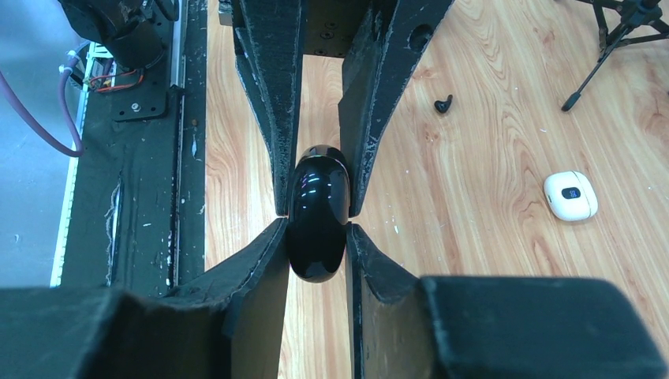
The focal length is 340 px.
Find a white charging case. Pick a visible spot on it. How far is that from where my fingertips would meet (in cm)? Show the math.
Where the fingertips would meet: pixel (317, 228), depth: about 14.9 cm
White charging case: pixel (567, 187), depth: about 35.5 cm
Ahead = object depth - fingertip depth = 35.5 - 14.9 = 20.6 cm
Right of the fingertips: about 25.7 cm
Down from the fingertips: about -1.8 cm
Straight-line distance = sqrt(ahead^2 + right^2 + down^2) = sqrt(20.6^2 + 25.7^2 + (-1.8)^2) = 33.0 cm
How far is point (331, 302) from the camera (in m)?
0.35
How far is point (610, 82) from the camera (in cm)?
42.5
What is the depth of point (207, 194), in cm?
39.4
